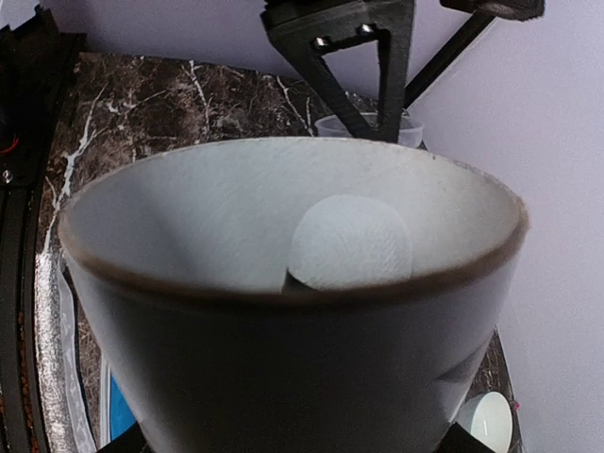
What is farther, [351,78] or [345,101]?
[351,78]

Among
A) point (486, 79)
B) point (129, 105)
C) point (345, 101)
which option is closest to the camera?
point (345, 101)

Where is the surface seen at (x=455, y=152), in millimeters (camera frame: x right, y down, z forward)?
(360, -167, 646)

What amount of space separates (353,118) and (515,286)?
57.9cm

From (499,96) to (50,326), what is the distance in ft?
2.65

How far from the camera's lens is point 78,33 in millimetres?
395

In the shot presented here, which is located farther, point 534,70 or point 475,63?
point 475,63

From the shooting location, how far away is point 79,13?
0.36 meters

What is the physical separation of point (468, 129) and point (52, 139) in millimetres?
748

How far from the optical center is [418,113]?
73.0 centimetres

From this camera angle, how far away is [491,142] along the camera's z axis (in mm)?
566

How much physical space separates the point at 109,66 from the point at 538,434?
40.00 inches

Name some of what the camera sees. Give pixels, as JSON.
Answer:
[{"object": "tube", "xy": [284, 330]}]

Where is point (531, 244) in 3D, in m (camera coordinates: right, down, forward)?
(0.450, 0.033, 0.496)

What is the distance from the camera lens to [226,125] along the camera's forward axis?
0.44 metres

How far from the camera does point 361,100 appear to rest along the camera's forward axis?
0.64 m

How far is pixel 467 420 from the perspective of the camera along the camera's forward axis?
33.2cm

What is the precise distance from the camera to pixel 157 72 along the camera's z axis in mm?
433
